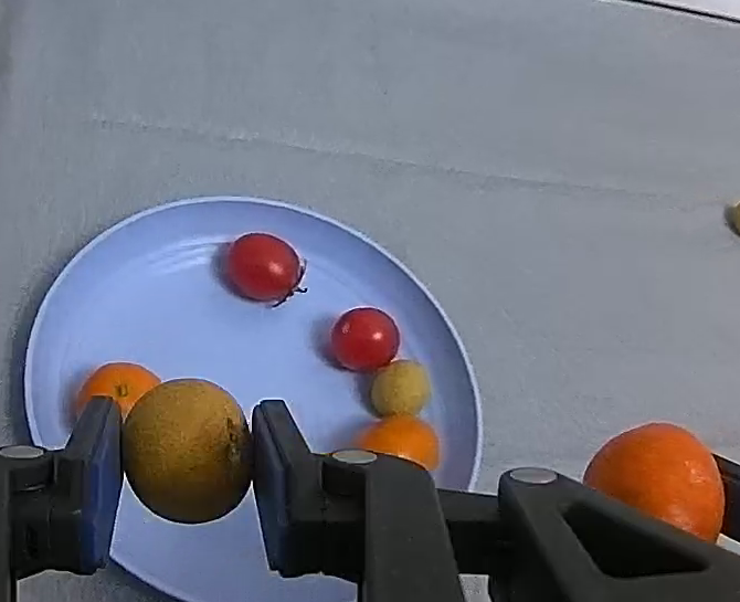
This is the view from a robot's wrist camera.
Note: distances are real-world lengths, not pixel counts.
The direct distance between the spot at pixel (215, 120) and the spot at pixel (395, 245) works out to 12 centimetres.
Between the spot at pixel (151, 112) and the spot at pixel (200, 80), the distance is 4 centimetres.
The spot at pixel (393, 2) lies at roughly 57 centimetres from the camera.
